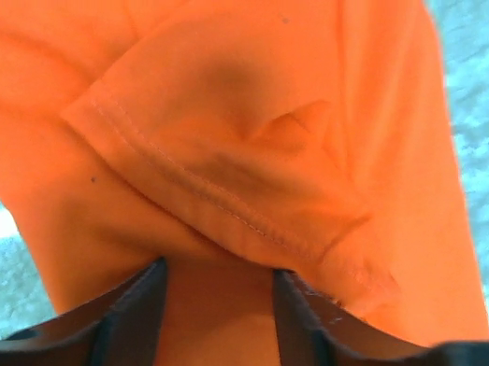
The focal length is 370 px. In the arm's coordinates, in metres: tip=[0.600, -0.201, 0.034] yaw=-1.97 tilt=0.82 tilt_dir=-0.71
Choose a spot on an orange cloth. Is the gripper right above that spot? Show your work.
Orange cloth: at (235, 139)
Going straight down, the gripper lands at: (217, 269)
Gap right in the image ≈ 0.006 m
Gap up in the image ≈ 0.052 m
Image right, in the arm's axes = (cos(yaw), sin(yaw)) = (cos(-1.97), sin(-1.97)) = (-0.389, -0.921)
Image up, in the arm's axes = (-sin(yaw), cos(yaw)) = (0.921, -0.389)
Move = gap right · image right + gap up · image up = 0.006 · (-0.389, -0.921) + 0.052 · (0.921, -0.389) = (0.046, -0.026) m
Goal = tip + move = (0.600, -0.201) + (0.046, -0.026) = (0.646, -0.227) m
Distance to move = √(0.046² + (-0.026)²) = 0.053 m
Lined up (within 0.02 m)? 0.053 ≥ 0.02, so no
